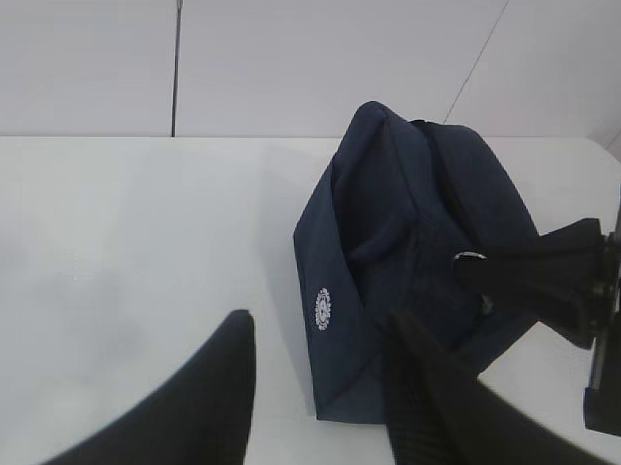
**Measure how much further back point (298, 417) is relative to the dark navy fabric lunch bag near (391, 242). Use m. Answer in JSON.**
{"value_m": 0.075}

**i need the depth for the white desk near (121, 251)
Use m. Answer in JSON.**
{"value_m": 0.464}

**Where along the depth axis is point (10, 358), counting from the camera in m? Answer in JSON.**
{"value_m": 0.376}

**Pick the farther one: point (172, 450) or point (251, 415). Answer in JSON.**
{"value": "point (251, 415)"}

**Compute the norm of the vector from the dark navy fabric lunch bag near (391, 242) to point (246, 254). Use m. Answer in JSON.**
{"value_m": 0.210}

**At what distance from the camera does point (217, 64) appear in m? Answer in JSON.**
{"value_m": 0.541}

